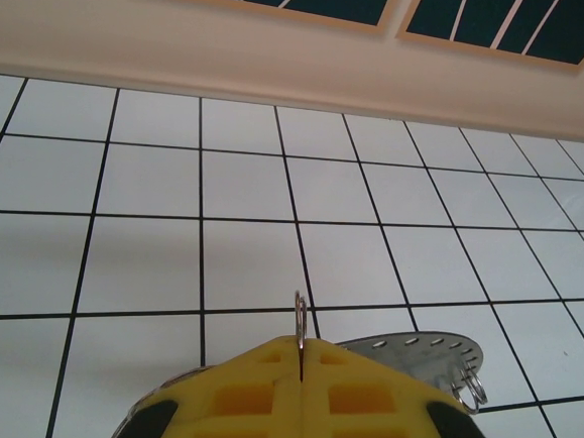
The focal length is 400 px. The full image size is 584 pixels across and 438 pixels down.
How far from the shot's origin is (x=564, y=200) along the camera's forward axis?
1.889 feet

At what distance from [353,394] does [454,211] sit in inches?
18.56

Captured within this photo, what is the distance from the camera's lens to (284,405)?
0.06 meters

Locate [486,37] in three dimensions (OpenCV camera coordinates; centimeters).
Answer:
(27.6, -25.7, 55.7)

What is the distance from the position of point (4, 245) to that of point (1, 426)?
0.475 ft

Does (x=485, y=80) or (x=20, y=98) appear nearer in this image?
(x=20, y=98)

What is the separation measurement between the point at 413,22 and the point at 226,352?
18.62 inches

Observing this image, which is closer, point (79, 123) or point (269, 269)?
point (269, 269)

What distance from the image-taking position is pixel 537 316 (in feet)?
1.40

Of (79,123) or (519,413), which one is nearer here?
(519,413)

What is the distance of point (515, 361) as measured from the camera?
0.39 m

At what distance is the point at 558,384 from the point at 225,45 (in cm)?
53.0

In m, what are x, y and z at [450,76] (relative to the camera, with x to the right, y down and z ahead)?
(0.241, -0.217, 0.599)

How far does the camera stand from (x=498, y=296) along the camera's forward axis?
1.416 ft

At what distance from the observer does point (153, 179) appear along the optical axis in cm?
41.7

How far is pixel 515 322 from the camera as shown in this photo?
16.33 inches

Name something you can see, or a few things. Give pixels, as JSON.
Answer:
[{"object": "keyring", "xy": [473, 387]}]

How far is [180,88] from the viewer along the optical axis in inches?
20.85
